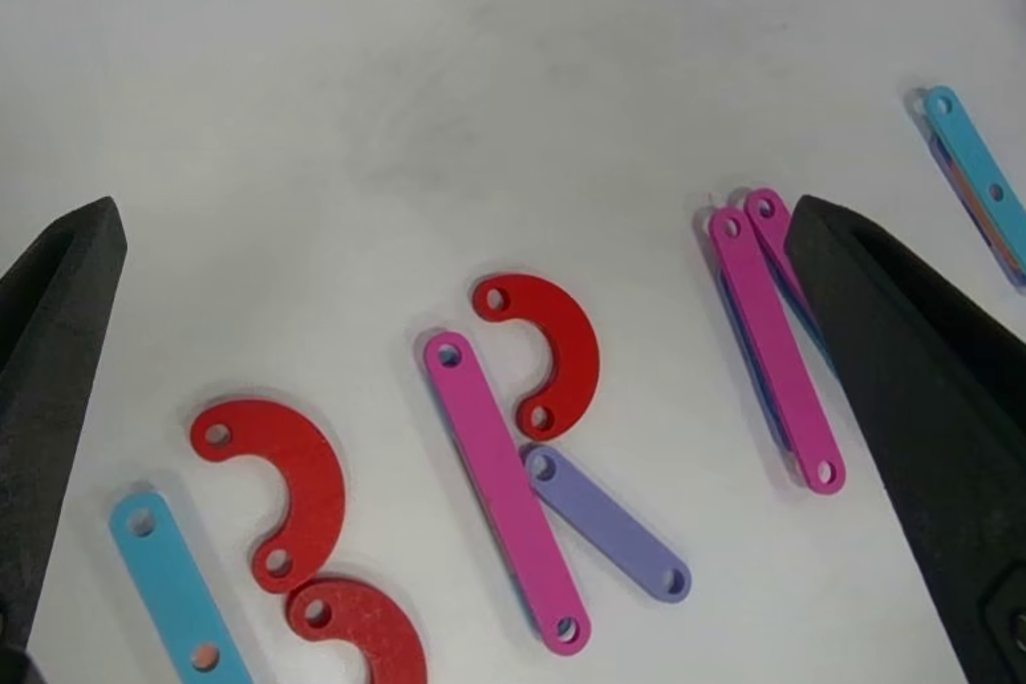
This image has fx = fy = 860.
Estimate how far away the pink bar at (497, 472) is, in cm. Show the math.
Real span ≈ 13.2 cm
Opposite edges: (438, 334), (574, 652)
Apparent span = sqrt((574 - 438)^2 + (652 - 334)^2) = 346 px
Depth = focal length * real span / apparent span = 860 * 13.2 / 346 = 32.8 cm
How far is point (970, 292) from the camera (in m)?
0.418
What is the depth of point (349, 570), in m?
0.317
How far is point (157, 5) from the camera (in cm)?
34.6
